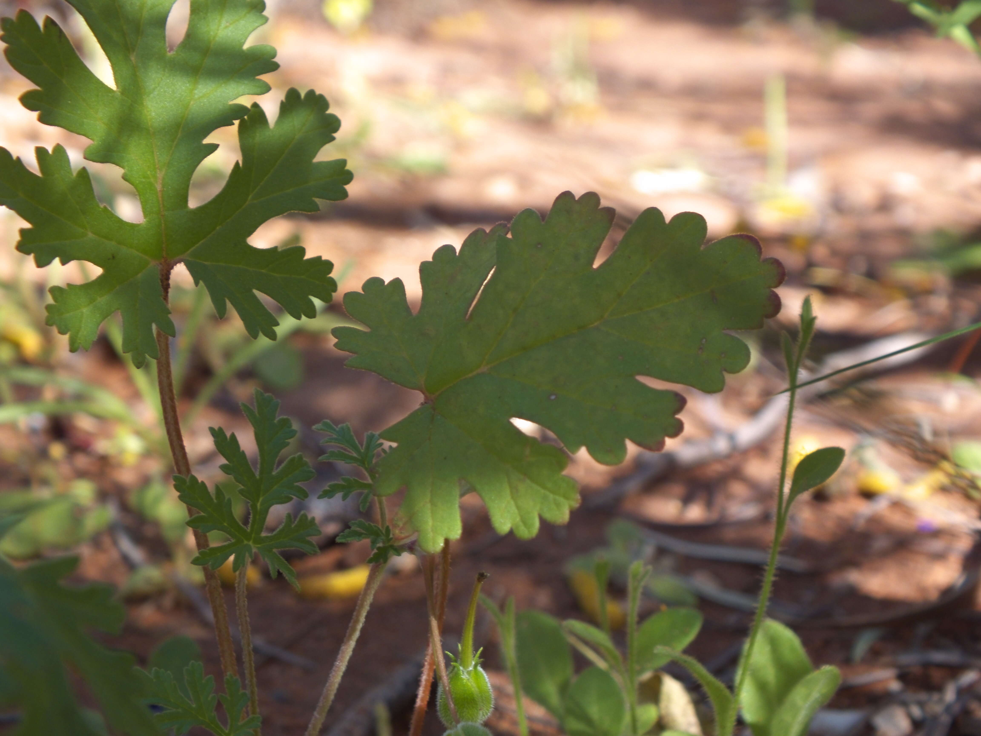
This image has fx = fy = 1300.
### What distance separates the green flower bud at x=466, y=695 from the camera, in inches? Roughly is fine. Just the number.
4

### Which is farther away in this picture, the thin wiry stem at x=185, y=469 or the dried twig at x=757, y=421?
dried twig

